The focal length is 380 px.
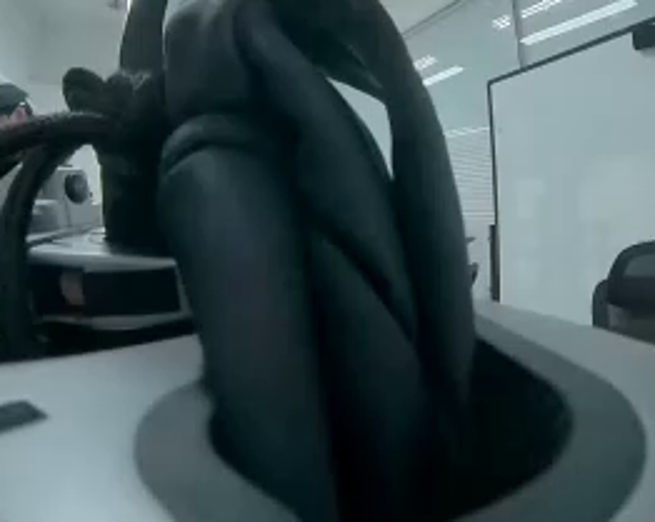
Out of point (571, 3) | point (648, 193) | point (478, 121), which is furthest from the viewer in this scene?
point (478, 121)

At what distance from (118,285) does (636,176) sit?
1186 mm

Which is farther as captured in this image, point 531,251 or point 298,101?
point 531,251

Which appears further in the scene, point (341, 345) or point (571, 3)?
point (571, 3)

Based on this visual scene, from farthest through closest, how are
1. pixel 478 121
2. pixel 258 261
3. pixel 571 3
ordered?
pixel 478 121 > pixel 571 3 > pixel 258 261

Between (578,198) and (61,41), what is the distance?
6077mm

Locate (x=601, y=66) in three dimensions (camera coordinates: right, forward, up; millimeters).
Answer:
(833, 849, 534)

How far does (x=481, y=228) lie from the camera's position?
1.929m

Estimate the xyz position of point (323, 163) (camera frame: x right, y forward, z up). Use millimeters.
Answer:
(-1, 71, 18)

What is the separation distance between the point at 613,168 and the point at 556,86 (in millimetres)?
357

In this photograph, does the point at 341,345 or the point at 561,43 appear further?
the point at 561,43

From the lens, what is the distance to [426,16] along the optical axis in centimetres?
195.6

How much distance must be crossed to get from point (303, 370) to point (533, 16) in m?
1.931

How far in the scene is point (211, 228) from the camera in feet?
0.228

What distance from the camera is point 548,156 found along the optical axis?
1.122 metres

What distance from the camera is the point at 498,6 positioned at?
4.855ft

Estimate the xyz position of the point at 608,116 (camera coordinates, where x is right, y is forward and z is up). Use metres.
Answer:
(0.836, 0.877, 0.373)

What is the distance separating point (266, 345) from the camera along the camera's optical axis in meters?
0.073

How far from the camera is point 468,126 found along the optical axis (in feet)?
6.100

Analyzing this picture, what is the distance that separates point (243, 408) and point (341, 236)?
3.7cm

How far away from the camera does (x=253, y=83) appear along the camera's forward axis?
7.3cm

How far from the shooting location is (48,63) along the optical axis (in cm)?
435.6

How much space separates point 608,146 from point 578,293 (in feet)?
1.599
